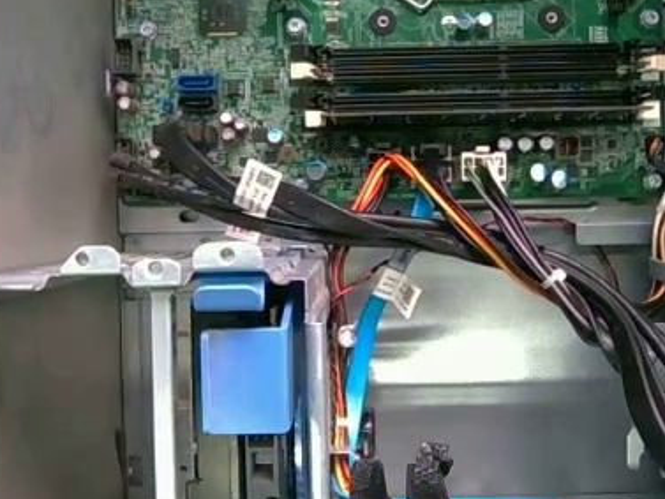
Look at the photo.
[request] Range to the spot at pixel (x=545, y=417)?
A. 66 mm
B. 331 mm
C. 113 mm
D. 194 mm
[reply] B
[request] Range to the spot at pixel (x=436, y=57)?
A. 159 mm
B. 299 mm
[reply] B
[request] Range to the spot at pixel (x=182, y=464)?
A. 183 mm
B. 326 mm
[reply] A
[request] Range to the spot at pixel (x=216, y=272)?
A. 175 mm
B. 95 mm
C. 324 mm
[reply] A
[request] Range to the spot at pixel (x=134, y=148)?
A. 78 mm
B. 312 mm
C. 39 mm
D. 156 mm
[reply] B
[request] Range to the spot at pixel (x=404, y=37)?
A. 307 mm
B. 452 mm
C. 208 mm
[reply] A
